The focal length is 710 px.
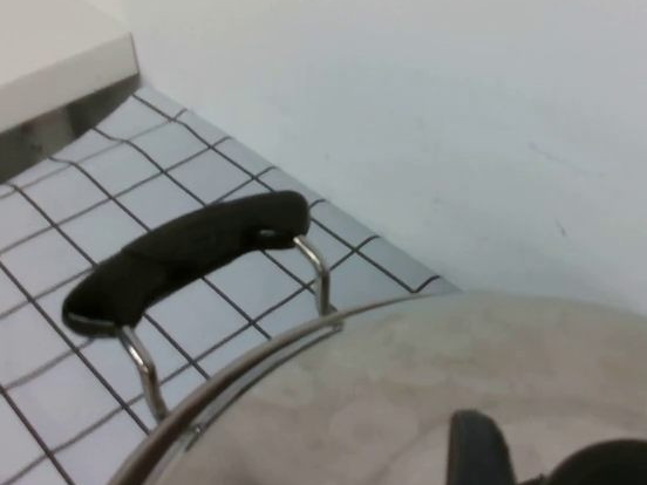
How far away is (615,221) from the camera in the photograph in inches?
11.66

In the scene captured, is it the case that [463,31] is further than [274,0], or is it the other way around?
[274,0]

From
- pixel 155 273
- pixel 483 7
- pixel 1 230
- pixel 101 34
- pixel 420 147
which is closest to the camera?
pixel 155 273

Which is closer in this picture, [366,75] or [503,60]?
[503,60]

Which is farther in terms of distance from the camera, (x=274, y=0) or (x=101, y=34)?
(x=101, y=34)

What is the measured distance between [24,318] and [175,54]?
8.49 inches

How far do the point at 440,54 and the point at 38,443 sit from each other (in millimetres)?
255

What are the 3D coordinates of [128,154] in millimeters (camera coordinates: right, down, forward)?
(-131, -59, 486)

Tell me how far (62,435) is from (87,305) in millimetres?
167

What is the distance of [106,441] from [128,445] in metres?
0.011

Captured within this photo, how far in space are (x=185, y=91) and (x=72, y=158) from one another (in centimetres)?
9.2

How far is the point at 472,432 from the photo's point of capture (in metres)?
0.104

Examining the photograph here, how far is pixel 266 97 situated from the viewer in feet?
1.456

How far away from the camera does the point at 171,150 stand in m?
0.489

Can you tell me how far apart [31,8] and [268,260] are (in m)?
0.317

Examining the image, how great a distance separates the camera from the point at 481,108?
1.051 feet

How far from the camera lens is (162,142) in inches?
19.52

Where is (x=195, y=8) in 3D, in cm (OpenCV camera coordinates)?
(-8.0, -14.6, 45.5)

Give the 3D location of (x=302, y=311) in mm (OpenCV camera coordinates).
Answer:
(-11, 37, 385)

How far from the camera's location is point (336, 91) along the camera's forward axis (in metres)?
0.389

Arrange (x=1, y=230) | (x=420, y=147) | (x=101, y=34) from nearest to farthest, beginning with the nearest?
(x=420, y=147)
(x=1, y=230)
(x=101, y=34)

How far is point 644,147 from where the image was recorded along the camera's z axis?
27.1 cm

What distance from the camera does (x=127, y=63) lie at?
0.551 metres
